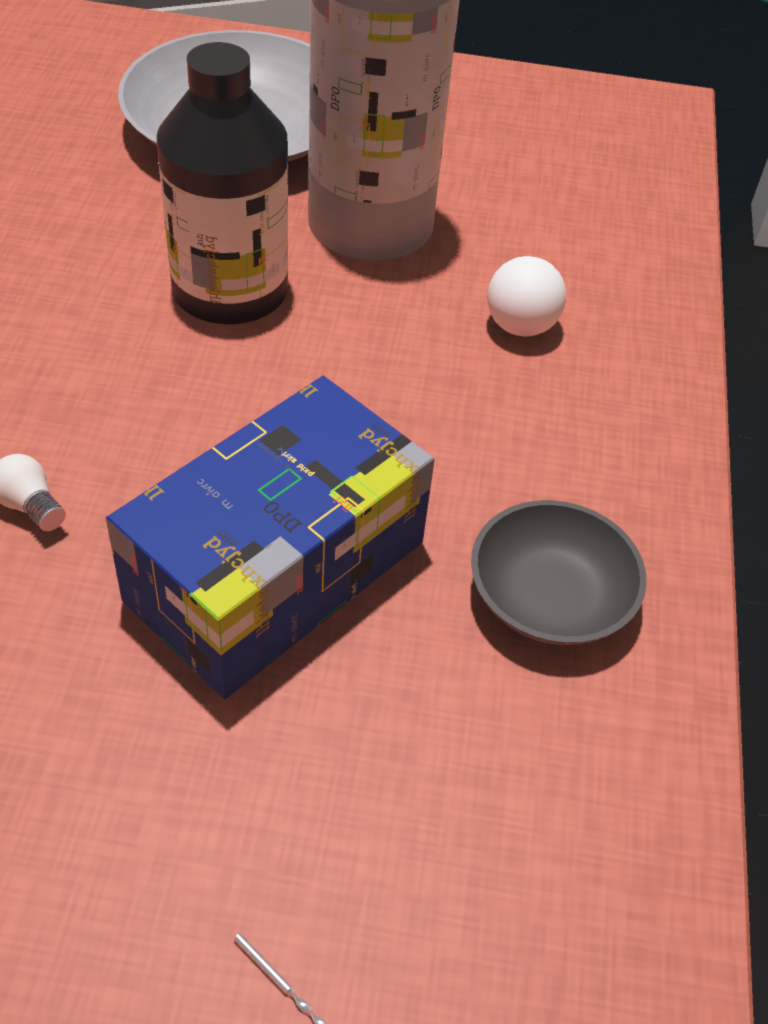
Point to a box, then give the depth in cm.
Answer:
(270, 532), 47.4 cm

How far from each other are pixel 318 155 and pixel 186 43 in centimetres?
19.4

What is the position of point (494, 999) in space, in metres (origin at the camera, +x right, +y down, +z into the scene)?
(0.040, 0.176, 0.423)

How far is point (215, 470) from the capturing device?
0.493 m

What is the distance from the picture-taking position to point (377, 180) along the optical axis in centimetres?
64.1

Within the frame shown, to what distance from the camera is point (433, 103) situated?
0.619 meters

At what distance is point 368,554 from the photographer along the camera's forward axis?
1.687ft

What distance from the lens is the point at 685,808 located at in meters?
0.475

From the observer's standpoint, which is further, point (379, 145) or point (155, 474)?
point (379, 145)

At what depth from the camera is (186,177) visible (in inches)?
22.54

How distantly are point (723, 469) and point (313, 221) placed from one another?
277mm

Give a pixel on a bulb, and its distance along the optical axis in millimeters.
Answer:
(29, 491), 532 millimeters

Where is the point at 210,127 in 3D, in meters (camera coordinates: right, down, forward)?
(-0.083, -0.184, 0.561)

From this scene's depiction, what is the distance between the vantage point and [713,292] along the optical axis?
2.244 feet

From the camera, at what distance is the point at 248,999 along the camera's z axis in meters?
0.418

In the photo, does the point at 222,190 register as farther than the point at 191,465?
Yes

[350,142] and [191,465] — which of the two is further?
[350,142]

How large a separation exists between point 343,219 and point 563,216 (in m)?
0.146

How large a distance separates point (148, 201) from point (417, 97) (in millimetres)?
189
